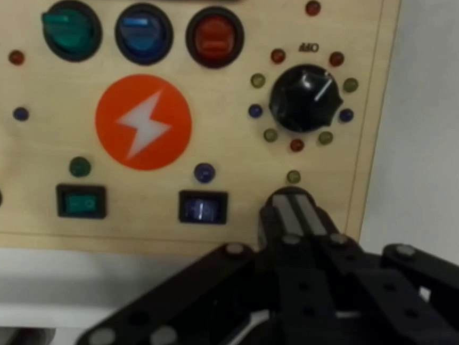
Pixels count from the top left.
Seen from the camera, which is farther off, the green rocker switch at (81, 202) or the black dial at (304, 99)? The green rocker switch
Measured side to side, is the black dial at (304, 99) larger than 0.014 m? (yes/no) Yes
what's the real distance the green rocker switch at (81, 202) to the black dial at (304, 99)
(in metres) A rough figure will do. Roughly 0.10 m
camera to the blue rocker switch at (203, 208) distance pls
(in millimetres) Roughly 167 mm
